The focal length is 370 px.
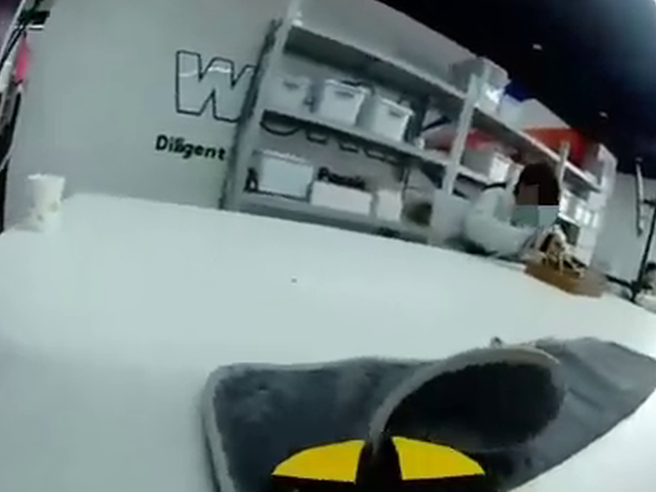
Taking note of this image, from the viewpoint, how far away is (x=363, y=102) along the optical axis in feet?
7.93

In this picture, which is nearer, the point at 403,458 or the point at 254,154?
the point at 403,458

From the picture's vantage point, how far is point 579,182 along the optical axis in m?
3.69

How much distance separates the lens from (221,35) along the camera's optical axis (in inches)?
91.60

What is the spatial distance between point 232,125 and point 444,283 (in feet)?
7.45

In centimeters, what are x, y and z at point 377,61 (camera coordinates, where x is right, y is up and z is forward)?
(30.8, 130.8, 233.8)

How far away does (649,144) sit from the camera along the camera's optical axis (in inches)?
135.86

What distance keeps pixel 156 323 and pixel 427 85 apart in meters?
2.77

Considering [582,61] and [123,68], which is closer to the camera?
[123,68]

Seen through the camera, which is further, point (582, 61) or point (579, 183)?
point (579, 183)

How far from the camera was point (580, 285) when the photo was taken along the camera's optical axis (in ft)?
3.78

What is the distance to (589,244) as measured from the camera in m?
3.95

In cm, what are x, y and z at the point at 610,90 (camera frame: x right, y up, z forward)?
(298.1, 182.1, 286.2)

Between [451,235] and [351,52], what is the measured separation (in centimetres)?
147.4

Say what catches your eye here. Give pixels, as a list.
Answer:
- towel (420,401)

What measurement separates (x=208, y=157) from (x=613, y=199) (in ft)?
18.51

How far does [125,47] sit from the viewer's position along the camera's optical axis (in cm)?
200.8

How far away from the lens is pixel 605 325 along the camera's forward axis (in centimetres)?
72.3
